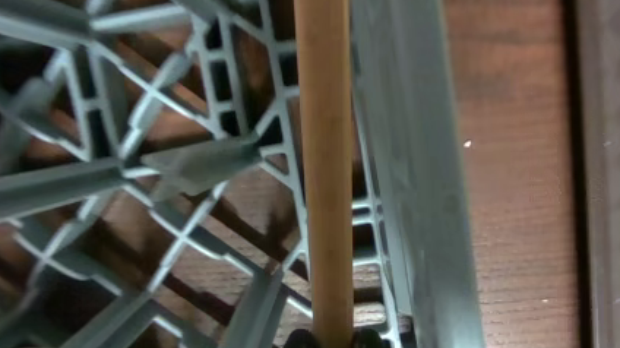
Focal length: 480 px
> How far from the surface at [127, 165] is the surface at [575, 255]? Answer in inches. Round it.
About 7 inches.
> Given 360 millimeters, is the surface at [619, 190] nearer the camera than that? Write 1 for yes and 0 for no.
1
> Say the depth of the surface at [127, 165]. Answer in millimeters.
About 183 millimeters.
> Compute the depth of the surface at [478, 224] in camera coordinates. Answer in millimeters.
I'd say 192 millimeters.
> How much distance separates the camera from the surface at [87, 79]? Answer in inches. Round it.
Looks like 7 inches.
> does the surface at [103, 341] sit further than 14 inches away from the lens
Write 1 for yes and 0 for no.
0
